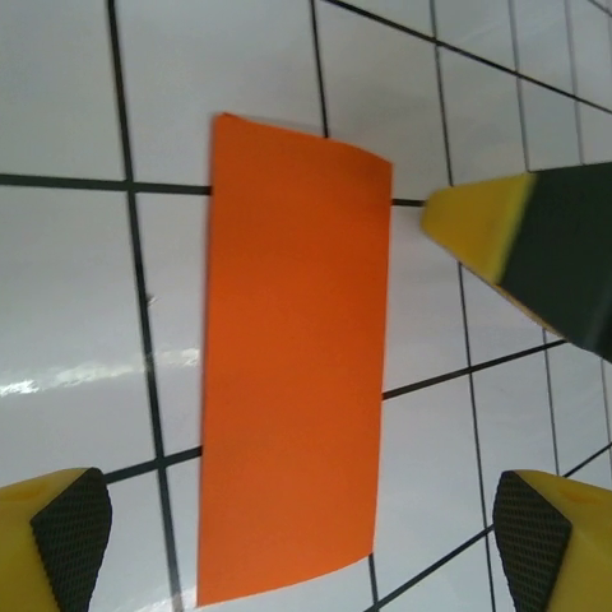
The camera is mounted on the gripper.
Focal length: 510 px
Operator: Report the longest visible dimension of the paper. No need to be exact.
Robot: In real life, the paper is about 0.20 meters long.
